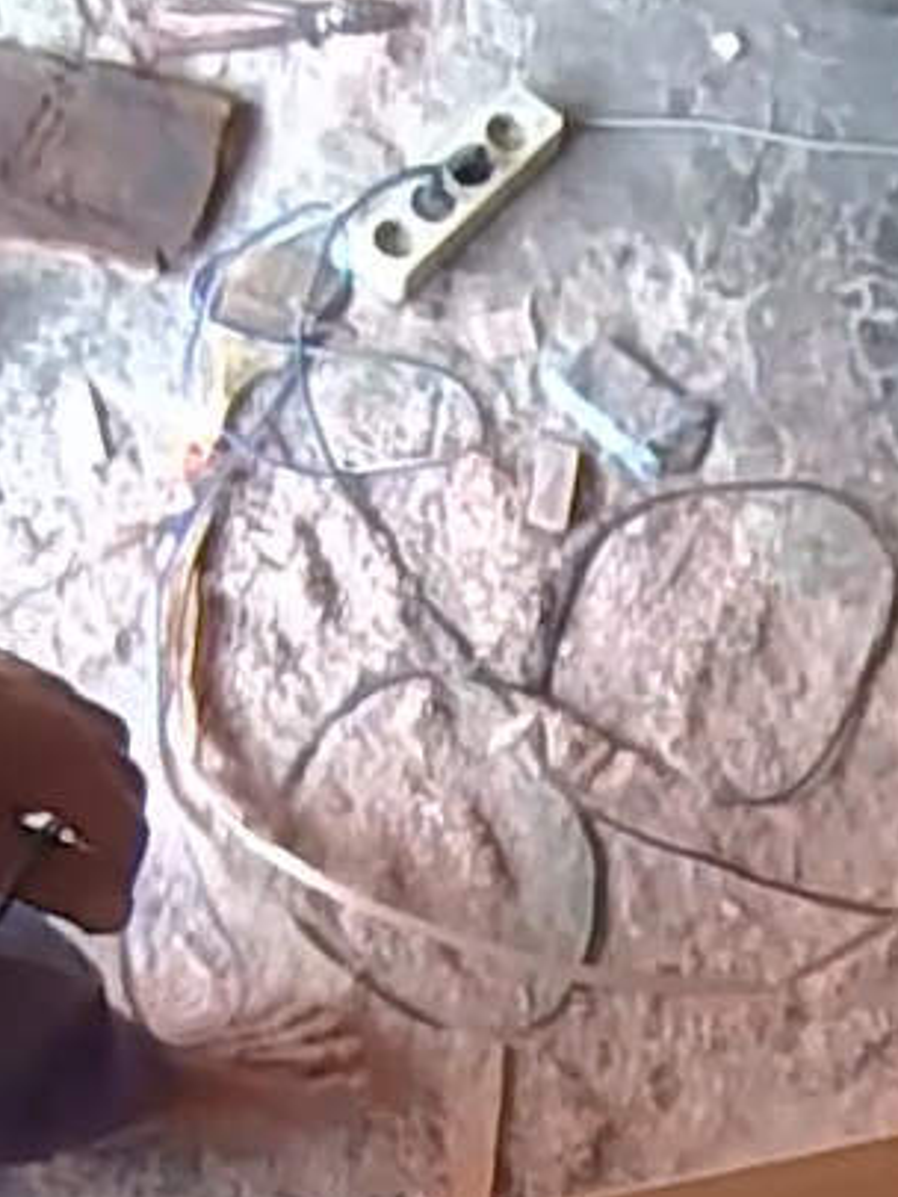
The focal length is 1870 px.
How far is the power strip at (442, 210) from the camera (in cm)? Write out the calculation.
Edge pixels: (353, 283), (550, 104)
Actual span: about 21.3 cm
Span in the image = sqrt((550 - 353)^2 + (283 - 104)^2) = 266 px
Depth = focal length * actual span / span in the image = 1870 * 21.3 / 266 = 149.7 cm
